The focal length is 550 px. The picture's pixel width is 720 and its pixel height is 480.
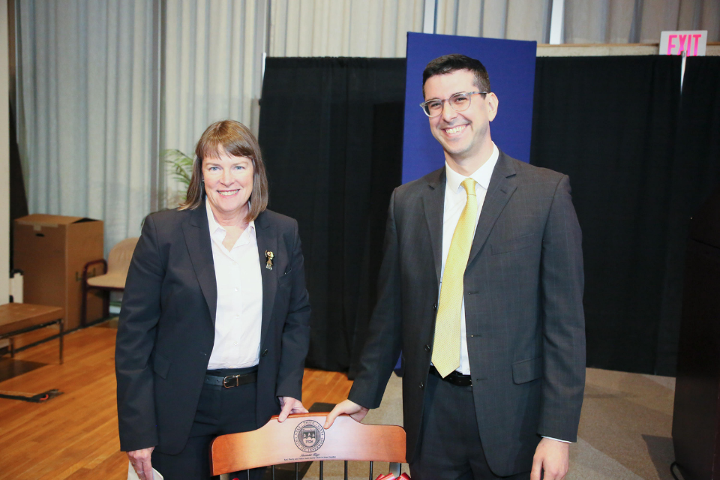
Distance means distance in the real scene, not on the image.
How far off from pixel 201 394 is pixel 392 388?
9.05 ft

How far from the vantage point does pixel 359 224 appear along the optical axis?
15.6 ft

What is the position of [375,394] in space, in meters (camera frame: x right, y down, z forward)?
(0.05, 0.47, 1.67)

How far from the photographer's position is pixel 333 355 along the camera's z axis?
4816 mm

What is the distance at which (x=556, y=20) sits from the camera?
5.06m

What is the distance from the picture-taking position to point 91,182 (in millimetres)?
6223

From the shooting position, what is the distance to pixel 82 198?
6.30 metres

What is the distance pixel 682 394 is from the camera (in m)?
2.99

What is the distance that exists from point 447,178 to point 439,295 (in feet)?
1.16

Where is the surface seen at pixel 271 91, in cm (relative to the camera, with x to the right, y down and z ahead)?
(-77, -129, 481)

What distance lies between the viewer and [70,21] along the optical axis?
20.0ft

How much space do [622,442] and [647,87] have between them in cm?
282

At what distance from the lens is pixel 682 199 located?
15.1 feet

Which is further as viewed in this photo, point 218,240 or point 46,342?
point 46,342

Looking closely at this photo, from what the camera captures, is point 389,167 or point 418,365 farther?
point 389,167

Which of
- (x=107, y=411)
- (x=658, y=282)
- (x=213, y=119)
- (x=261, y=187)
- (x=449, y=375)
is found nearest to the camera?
(x=449, y=375)

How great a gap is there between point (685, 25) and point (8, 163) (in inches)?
240

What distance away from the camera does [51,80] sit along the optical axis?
6180mm

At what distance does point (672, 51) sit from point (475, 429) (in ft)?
14.2

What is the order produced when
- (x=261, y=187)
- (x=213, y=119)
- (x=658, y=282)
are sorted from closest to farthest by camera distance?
(x=261, y=187)
(x=658, y=282)
(x=213, y=119)

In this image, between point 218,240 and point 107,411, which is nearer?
point 218,240

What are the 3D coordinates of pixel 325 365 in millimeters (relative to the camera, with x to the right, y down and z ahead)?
(-303, 1093, 4816)

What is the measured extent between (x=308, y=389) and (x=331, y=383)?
230 millimetres
